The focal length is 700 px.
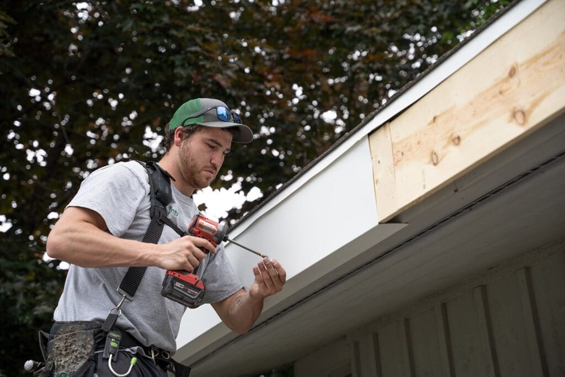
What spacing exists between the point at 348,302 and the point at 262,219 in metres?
0.80

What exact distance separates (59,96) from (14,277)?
258 cm

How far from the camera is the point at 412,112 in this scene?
8.17 ft

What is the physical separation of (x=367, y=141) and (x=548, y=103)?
85cm

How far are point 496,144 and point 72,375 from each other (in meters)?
1.79

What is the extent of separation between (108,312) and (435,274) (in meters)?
1.70

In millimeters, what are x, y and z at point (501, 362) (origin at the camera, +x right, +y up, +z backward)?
(1117, -890, -3549)

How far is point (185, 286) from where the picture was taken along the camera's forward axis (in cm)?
279

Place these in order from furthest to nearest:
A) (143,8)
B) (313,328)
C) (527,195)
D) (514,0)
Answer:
(143,8), (313,328), (527,195), (514,0)

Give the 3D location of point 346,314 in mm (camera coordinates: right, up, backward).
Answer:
(372, -734, -4055)

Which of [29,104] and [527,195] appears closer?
[527,195]

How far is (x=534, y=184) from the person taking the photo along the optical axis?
262 centimetres

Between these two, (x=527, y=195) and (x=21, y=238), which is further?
(x=21, y=238)

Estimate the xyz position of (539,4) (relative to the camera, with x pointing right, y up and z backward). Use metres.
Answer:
(0.75, 0.54, -2.04)

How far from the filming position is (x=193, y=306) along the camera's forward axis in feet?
9.67

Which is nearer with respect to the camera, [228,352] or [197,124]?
[197,124]

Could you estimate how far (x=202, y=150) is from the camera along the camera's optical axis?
3.23m

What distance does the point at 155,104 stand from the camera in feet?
26.2

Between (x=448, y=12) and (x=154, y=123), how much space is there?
3.70 meters

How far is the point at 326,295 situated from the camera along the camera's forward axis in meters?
3.48

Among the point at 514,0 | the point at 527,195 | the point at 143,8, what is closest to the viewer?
the point at 514,0

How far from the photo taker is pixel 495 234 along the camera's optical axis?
3.14 meters

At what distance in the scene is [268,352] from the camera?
458 cm
